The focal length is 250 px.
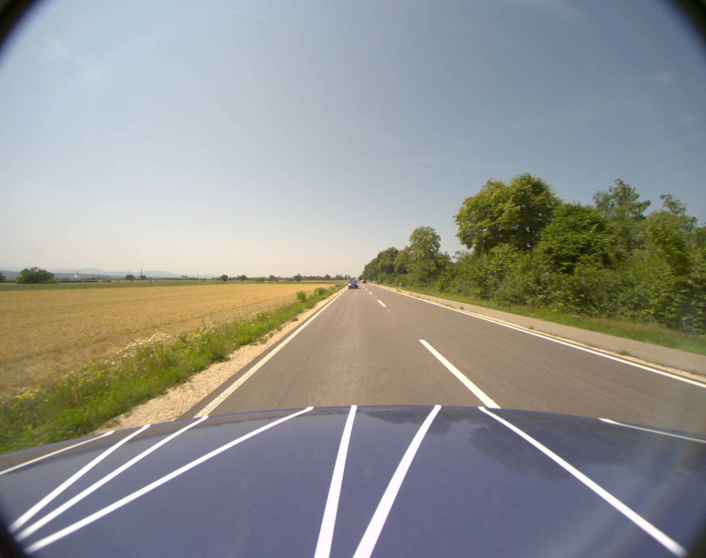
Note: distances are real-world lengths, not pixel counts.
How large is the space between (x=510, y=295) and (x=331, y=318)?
1142 centimetres

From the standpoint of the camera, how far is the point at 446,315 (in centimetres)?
1148

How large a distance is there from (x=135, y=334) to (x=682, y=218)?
42883 mm

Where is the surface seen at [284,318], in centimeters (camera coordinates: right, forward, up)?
(-326, 1160, -169)

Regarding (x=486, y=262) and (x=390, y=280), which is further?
(x=390, y=280)

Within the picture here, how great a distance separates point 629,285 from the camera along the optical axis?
8.94m

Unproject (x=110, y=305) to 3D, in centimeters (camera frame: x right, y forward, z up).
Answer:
(-1740, 1766, -169)

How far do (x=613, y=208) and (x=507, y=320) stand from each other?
32940 millimetres

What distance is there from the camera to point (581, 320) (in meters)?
9.37

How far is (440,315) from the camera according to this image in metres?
11.5

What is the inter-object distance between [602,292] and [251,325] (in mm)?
13920

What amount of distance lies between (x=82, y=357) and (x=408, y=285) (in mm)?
46384

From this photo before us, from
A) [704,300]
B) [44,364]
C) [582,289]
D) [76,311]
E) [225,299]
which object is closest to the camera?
[44,364]

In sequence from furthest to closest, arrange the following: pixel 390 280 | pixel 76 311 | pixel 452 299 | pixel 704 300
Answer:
pixel 390 280 → pixel 452 299 → pixel 76 311 → pixel 704 300

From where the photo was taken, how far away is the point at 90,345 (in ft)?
23.7

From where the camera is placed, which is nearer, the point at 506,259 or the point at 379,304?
the point at 379,304

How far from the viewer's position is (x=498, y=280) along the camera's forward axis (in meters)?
17.3

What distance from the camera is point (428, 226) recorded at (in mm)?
50575

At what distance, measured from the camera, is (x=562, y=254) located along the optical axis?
15415 millimetres

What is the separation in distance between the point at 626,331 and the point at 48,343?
17.6 meters

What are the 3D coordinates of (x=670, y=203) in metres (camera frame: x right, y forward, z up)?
(33.40, 26.23, 8.31)

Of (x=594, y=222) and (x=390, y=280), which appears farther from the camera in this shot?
(x=390, y=280)

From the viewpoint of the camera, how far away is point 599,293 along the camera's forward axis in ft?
32.7
